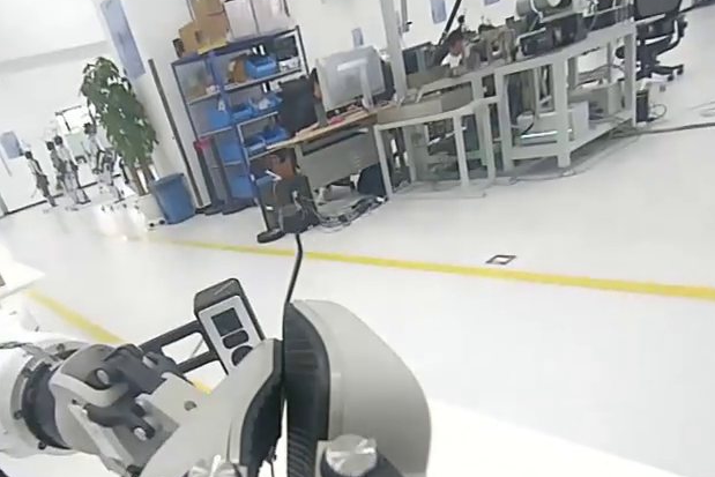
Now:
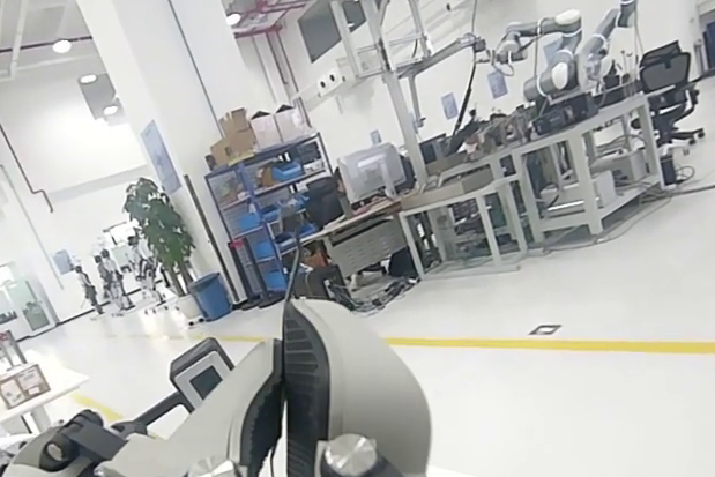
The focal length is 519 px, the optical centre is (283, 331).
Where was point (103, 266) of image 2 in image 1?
[56, 154]
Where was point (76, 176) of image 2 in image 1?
[24, 45]
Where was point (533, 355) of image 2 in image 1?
[495, 284]
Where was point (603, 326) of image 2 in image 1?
[554, 259]
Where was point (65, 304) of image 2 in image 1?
[13, 192]
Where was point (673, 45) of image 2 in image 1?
out of view
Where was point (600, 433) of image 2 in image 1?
[535, 360]
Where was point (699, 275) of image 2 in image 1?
[649, 217]
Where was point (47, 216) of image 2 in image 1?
out of view
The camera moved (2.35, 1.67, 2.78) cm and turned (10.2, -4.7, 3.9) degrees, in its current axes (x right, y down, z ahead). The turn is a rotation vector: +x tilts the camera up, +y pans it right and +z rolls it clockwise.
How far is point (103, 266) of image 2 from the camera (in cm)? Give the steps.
In image 1: (56, 154)
Lens distortion: small
Without the rotation = (56, 154) rotated by (-10.2, 4.7, -3.9) degrees = (105, 269)
Shift in y = 269 - 266 = 3 px, too small to triangulate
Estimated depth ≈ 636.9 cm
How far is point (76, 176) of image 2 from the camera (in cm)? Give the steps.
In image 1: (24, 45)
Lens distortion: small
Without the rotation = (24, 45) rotated by (-10.2, 4.7, -3.9) degrees = (78, 178)
Shift in x = 78 - 76 = 2 px, too small to triangulate
Estimated depth ≈ 662.6 cm
